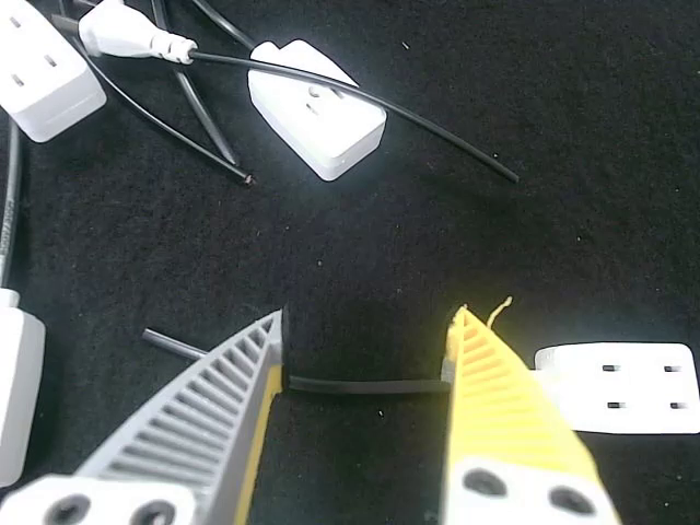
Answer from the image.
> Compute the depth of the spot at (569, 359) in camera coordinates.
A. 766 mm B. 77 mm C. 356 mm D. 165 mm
D
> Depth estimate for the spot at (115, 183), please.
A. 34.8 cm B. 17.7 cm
B
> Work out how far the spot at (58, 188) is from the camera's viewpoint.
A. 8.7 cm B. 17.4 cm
B
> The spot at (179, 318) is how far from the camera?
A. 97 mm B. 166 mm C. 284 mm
B
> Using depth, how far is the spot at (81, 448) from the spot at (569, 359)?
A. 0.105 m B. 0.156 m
B
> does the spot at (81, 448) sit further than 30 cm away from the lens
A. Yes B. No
B
